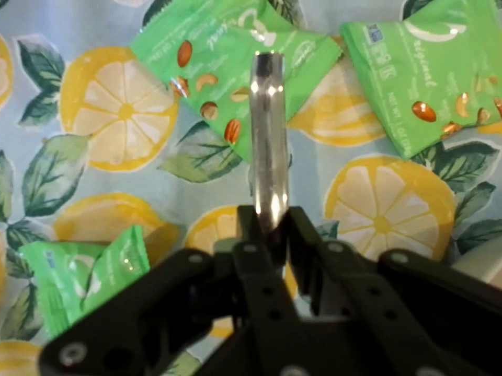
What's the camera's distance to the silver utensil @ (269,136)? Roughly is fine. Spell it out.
six inches
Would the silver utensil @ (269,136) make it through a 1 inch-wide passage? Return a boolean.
true
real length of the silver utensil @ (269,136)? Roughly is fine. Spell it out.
three inches
